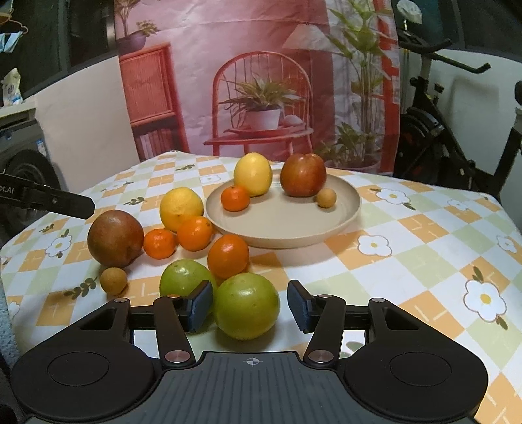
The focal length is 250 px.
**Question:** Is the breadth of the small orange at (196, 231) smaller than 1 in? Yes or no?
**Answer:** No

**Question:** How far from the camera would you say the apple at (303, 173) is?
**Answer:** 311 mm

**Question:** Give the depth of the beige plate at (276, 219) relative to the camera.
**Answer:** 297 mm

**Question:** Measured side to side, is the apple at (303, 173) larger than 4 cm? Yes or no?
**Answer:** Yes

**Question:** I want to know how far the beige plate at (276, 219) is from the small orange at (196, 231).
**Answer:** 100 mm

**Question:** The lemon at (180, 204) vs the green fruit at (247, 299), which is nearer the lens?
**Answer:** The green fruit

